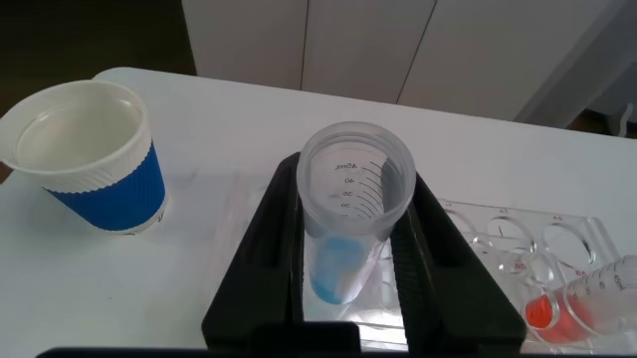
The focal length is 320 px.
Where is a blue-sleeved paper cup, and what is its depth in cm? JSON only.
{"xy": [76, 139], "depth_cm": 20.0}
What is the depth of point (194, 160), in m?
0.290
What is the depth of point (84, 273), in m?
0.225
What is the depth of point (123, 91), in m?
0.204
